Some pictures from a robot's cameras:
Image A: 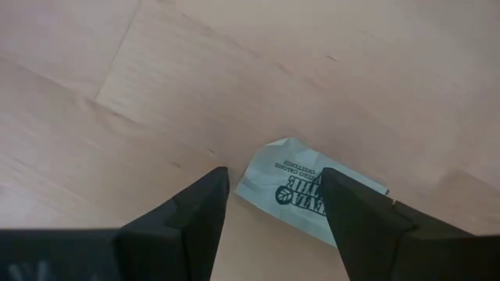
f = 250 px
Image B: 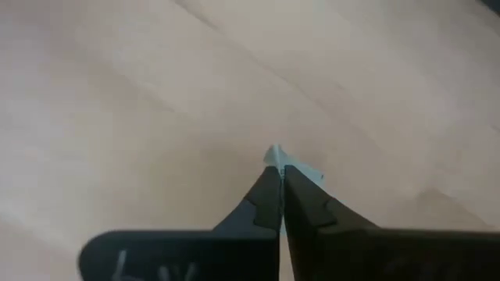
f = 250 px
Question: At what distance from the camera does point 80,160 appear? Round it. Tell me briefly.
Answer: 13 centimetres, roughly.

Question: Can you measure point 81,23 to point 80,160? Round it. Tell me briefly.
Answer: About 7 centimetres.

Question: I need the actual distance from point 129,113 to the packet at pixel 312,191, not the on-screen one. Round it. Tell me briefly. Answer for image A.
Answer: About 8 centimetres, straight-line.

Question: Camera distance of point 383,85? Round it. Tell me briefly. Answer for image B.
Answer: Roughly 14 centimetres from the viewpoint.

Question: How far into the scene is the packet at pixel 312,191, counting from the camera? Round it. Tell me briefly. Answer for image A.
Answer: About 11 centimetres from the camera.

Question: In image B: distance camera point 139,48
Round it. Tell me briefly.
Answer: Maybe 13 centimetres.

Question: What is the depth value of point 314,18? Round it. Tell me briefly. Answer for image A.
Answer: Looks like 10 centimetres.

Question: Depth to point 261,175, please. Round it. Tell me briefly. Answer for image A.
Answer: I'd say 11 centimetres.

